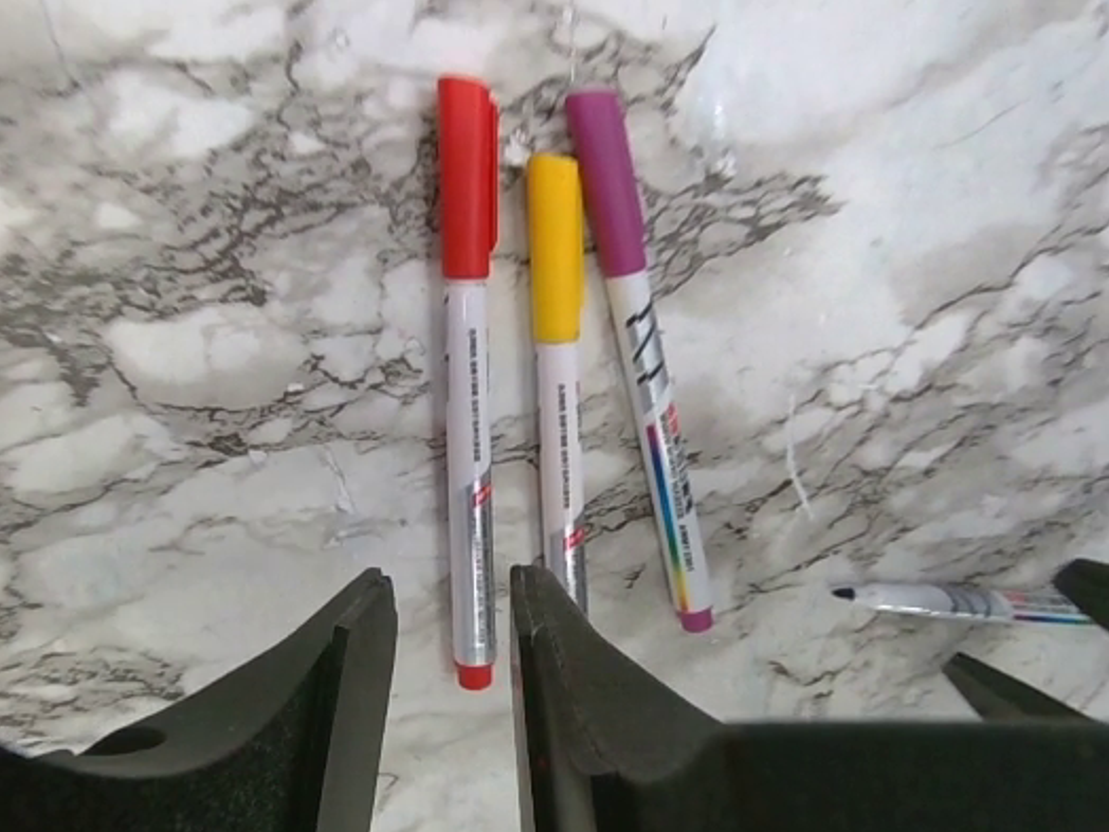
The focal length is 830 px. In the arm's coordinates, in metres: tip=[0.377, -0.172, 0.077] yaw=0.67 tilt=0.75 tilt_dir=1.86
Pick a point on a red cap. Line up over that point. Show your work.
Red cap: at (466, 104)
Where the gripper would land: (384, 517)
Offset right in the image ≈ 0.017 m
Offset up in the image ≈ 0.091 m
Image right, in the arm's axes = (cos(yaw), sin(yaw)) = (cos(0.67), sin(0.67)) = (0.784, 0.621)
Image up, in the arm's axes = (-sin(yaw), cos(yaw)) = (-0.621, 0.784)
Move = offset right * image right + offset up * image up = 0.017 * (0.784, 0.621) + 0.091 * (-0.621, 0.784) = (-0.043, 0.082) m
Goal = tip + move = (0.377, -0.172) + (-0.043, 0.082) = (0.334, -0.090) m
Length of the move = sqrt((-0.043)^2 + 0.082^2) = 0.093 m
Lined up already (within 0.02 m)? 0.093 >= 0.02, so no
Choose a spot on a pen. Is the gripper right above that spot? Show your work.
Pen: at (593, 109)
Where the gripper would land: (384, 517)
Offset right in the image ≈ 0.047 m
Offset up in the image ≈ 0.093 m
Image right, in the arm's axes = (cos(yaw), sin(yaw)) = (cos(0.67), sin(0.67)) = (0.784, 0.621)
Image up, in the arm's axes = (-sin(yaw), cos(yaw)) = (-0.621, 0.784)
Move = offset right * image right + offset up * image up = 0.047 * (0.784, 0.621) + 0.093 * (-0.621, 0.784) = (-0.021, 0.102) m
Goal = tip + move = (0.377, -0.172) + (-0.021, 0.102) = (0.356, -0.070) m
Length of the move = sqrt((-0.021)^2 + 0.102^2) = 0.104 m
Lined up (within 0.02 m)? 0.104 >= 0.02, so no
